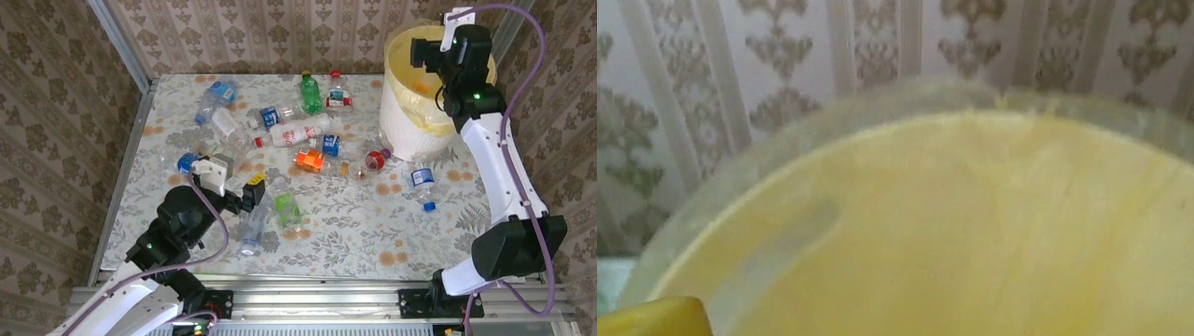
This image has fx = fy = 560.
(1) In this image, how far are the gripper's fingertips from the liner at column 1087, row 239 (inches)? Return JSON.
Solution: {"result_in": 8.4}
